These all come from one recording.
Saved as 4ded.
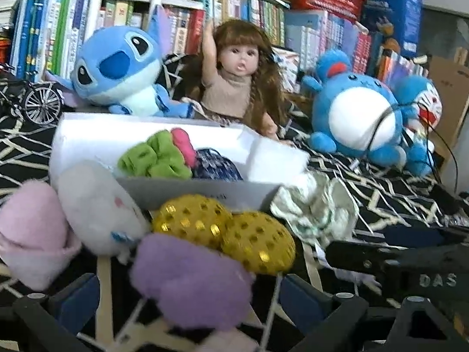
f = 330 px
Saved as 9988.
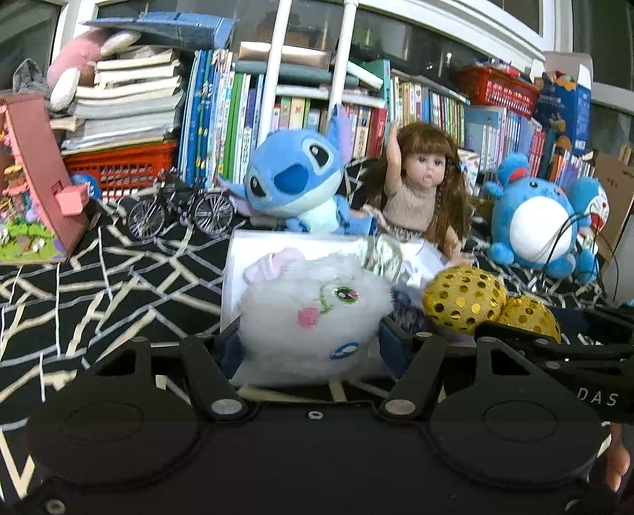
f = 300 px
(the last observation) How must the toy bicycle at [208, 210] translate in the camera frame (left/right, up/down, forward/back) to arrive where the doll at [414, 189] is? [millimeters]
Right: 331 millimetres; up: 36 millimetres; forward: 21 millimetres
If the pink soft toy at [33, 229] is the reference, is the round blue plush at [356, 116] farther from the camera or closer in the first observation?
Farther
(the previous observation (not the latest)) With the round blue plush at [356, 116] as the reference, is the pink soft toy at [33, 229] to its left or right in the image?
Left
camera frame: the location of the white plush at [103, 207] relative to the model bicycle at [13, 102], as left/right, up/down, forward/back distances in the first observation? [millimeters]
Right: 236 millimetres; down: 163 millimetres; back: 259 millimetres
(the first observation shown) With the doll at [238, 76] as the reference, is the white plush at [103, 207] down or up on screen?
Down
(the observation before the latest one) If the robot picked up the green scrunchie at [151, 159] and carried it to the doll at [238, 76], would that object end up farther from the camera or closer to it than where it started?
Farther
